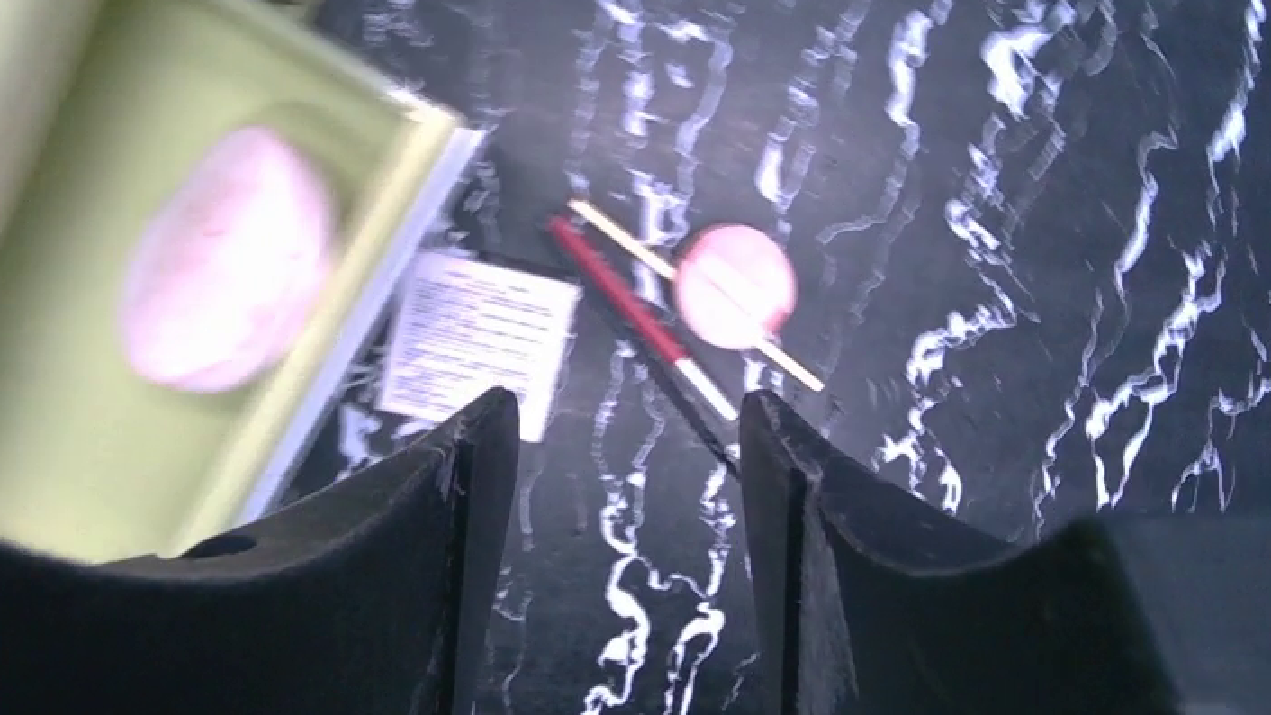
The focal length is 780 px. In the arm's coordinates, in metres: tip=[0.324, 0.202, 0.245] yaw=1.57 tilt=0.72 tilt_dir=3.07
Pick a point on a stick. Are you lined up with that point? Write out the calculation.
Stick: pixel (630, 314)
Going straight down, the gripper lands at: (616, 277)
Gap right in the picture ≈ 0.007 m
Gap up in the picture ≈ -0.018 m
Picture right, in the arm's axes = (cos(yaw), sin(yaw)) = (cos(1.57), sin(1.57)) = (0.001, 1.000)
Picture up, in the arm's axes = (-sin(yaw), cos(yaw)) = (-1.000, 0.001)
Move = gap right · picture right + gap up · picture up = 0.007 · (0.001, 1.000) + (-0.018) · (-1.000, 0.001) = (0.018, 0.007) m
New position = tip + move = (0.324, 0.202) + (0.018, 0.007) = (0.342, 0.209) m
Distance to move = √(0.018² + 0.007²) = 0.019 m
Lined up (within 0.02 m)? 0.019 < 0.02, so yes
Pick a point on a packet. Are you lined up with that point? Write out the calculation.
Packet: pixel (481, 332)
Going straight down, the gripper lands at: (616, 277)
Gap right in the picture ≈ -0.064 m
Gap up in the picture ≈ -0.025 m
Picture right, in the arm's axes = (cos(yaw), sin(yaw)) = (cos(1.57), sin(1.57)) = (0.001, 1.000)
Picture up, in the arm's axes = (-sin(yaw), cos(yaw)) = (-1.000, 0.001)
Move = gap right · picture right + gap up · picture up = -0.064 · (0.001, 1.000) + (-0.025) · (-1.000, 0.001) = (0.025, -0.064) m
New position = tip + move = (0.324, 0.202) + (0.025, -0.064) = (0.349, 0.138) m
Distance to move = √(0.025² + (-0.064)²) = 0.069 m
Lined up (within 0.02 m)? 0.069 ≥ 0.02, so no
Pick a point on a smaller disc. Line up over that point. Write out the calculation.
Smaller disc: pixel (735, 283)
Going straight down, the gripper lands at: (616, 277)
Gap right in the picture ≈ 0.057 m
Gap up in the picture ≈ -0.003 m
Picture right, in the arm's axes = (cos(yaw), sin(yaw)) = (cos(1.57), sin(1.57)) = (0.001, 1.000)
Picture up, in the arm's axes = (-sin(yaw), cos(yaw)) = (-1.000, 0.001)
Move = gap right · picture right + gap up · picture up = 0.057 · (0.001, 1.000) + (-0.003) · (-1.000, 0.001) = (0.003, 0.057) m
New position = tip + move = (0.324, 0.202) + (0.003, 0.057) = (0.327, 0.259) m
Distance to move = √(0.003² + 0.057²) = 0.057 m
Lined up already (within 0.02 m)? 0.057 ≥ 0.02, so no
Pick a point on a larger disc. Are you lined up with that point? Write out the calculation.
Larger disc: pixel (225, 283)
Going straight down, the gripper lands at: (616, 277)
Gap right in the picture ≈ -0.119 m
Gap up in the picture ≈ 0.014 m
Picture right, in the arm's axes = (cos(yaw), sin(yaw)) = (cos(1.57), sin(1.57)) = (0.001, 1.000)
Picture up, in the arm's axes = (-sin(yaw), cos(yaw)) = (-1.000, 0.001)
Move = gap right · picture right + gap up · picture up = -0.119 · (0.001, 1.000) + 0.014 · (-1.000, 0.001) = (-0.014, -0.119) m
New position = tip + move = (0.324, 0.202) + (-0.014, -0.119) = (0.310, 0.083) m
Distance to move = √((-0.014)² + (-0.119)²) = 0.120 m
Lined up (within 0.02 m)? 0.120 ≥ 0.02, so no
